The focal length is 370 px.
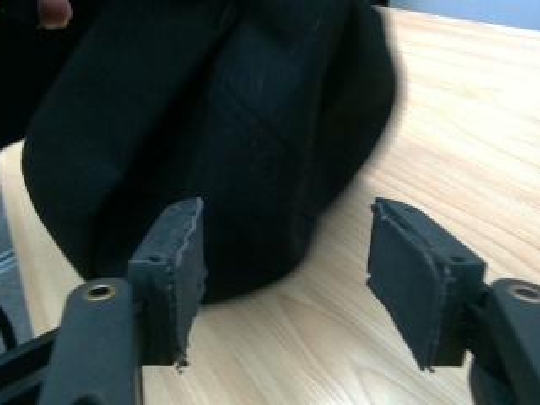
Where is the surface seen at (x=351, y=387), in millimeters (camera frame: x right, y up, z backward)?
(38, -86, -171)

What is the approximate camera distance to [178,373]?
18.5 centimetres

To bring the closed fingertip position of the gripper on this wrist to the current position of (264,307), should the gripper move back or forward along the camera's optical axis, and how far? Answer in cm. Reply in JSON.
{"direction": "forward", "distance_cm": 9.5}

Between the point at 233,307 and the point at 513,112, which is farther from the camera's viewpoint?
the point at 513,112

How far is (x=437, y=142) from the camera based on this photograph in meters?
0.306

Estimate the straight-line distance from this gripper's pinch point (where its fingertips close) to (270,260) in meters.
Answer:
0.093

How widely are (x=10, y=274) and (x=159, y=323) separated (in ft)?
3.857

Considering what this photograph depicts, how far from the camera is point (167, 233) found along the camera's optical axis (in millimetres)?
82

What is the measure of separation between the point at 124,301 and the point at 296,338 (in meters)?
0.145

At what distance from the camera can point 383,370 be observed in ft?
0.576

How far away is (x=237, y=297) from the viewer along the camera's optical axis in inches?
8.47

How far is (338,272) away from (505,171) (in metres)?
0.153

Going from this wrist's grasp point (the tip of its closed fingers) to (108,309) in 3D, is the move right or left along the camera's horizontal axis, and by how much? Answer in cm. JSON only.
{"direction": "left", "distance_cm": 3.2}

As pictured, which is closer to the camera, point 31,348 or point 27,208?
point 31,348

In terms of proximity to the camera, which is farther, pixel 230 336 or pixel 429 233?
pixel 230 336

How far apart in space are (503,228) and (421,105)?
0.536 ft

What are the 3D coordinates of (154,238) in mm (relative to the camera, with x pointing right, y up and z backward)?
(-25, -8, -80)

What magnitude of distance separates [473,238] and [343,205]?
0.272ft

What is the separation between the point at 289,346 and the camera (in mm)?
190

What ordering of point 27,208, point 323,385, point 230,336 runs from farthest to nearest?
point 27,208
point 230,336
point 323,385

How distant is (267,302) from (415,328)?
0.134m

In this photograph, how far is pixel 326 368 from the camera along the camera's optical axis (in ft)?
0.587

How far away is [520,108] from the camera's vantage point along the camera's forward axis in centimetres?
32.9

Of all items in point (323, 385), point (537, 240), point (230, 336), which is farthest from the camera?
point (537, 240)

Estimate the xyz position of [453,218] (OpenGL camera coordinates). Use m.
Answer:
(0.119, -0.010, -0.242)

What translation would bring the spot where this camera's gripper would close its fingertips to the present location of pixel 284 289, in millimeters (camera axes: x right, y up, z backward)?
(4, -45, -103)

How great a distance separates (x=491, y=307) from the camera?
6.8 centimetres
